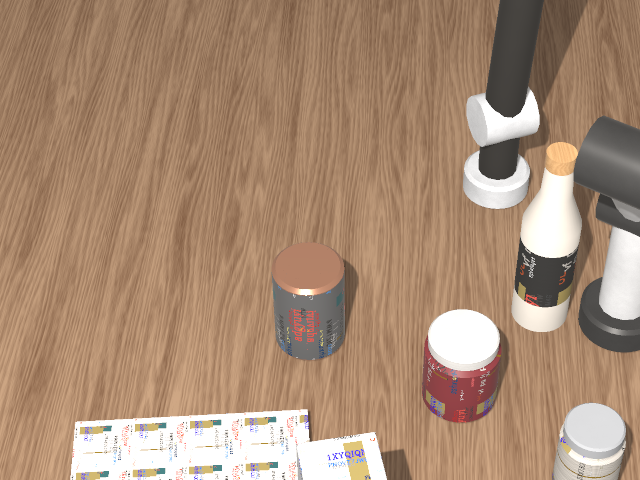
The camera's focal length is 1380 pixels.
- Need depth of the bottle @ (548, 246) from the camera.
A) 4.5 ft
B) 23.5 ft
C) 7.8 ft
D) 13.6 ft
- A
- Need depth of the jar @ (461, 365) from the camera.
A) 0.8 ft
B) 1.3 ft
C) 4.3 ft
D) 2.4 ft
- C
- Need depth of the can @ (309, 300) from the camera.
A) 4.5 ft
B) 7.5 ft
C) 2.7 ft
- A
